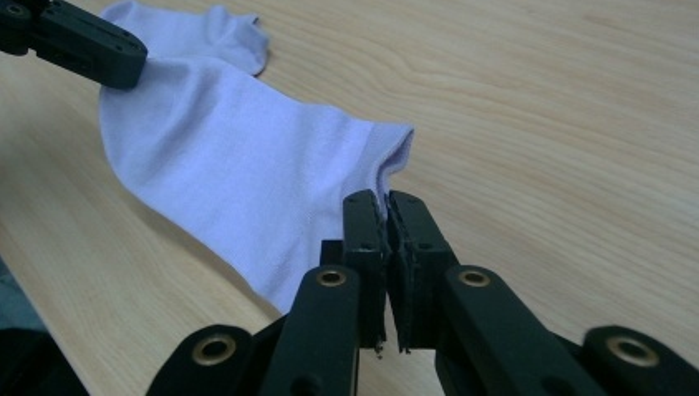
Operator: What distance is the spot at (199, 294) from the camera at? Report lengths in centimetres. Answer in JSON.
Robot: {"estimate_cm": 17.6}
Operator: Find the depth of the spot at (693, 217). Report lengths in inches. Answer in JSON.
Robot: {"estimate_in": 6.5}
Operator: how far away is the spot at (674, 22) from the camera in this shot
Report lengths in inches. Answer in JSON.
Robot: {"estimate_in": 9.2}
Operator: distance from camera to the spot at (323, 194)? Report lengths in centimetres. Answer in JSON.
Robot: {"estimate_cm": 14.2}
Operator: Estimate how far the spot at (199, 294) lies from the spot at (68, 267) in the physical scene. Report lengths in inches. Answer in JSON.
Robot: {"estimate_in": 3.3}
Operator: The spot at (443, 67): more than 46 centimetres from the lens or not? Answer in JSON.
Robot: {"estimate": false}
